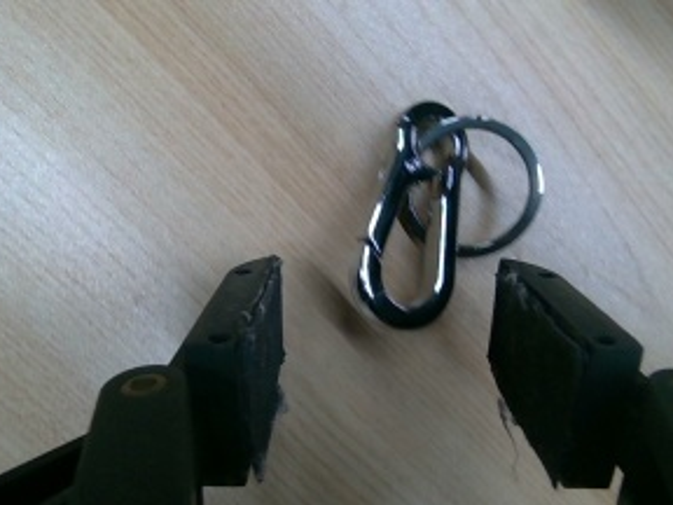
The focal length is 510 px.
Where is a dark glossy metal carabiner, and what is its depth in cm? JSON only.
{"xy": [407, 316], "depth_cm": 10.9}
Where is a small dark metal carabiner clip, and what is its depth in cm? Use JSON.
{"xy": [419, 141], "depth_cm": 10.8}
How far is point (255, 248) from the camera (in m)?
0.111
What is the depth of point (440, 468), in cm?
11.9
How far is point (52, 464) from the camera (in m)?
0.066
